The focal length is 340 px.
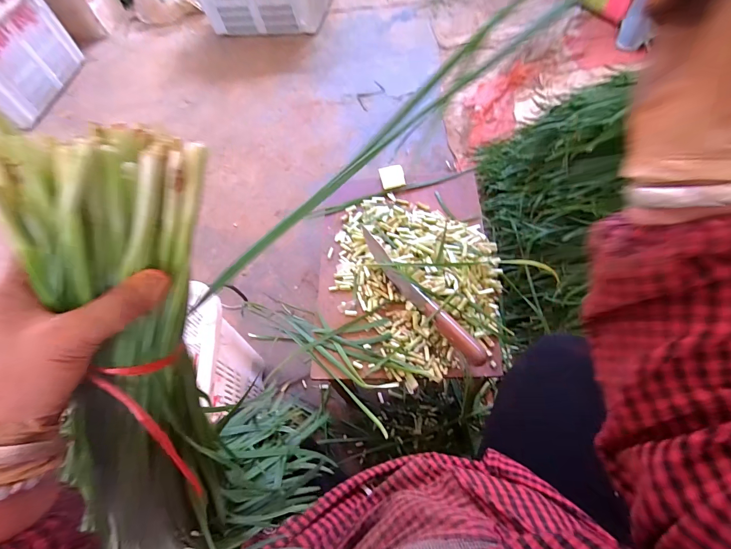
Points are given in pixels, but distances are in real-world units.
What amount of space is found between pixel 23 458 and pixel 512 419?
0.54m

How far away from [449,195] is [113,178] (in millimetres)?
652

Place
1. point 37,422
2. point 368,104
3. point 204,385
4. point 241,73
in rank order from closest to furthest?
point 37,422 → point 204,385 → point 368,104 → point 241,73

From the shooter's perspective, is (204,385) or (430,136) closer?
(204,385)

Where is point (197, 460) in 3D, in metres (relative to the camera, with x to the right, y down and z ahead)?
(-0.160, 0.177, 0.327)

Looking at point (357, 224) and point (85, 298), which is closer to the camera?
point (85, 298)

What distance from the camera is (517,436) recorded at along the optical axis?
0.51m

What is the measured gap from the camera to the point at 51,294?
20.0 centimetres

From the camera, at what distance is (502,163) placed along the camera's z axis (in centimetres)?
103.0

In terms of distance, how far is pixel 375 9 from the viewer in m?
1.89

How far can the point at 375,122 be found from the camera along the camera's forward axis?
1.39 m

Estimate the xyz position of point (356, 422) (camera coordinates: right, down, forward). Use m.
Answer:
(-0.022, 0.350, 0.817)

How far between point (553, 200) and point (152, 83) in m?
1.96

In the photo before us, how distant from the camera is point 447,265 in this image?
62.6 cm

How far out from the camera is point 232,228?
48.37 inches

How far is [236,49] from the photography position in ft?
6.20

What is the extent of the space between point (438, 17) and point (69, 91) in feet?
6.55

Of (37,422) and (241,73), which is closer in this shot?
(37,422)

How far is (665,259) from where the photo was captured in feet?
0.61

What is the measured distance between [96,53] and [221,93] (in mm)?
945

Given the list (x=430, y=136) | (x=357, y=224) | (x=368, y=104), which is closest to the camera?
(x=357, y=224)

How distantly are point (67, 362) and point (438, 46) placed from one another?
2.00 meters

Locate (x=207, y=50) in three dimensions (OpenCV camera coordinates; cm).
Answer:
(-87.0, -123.4, 189.4)
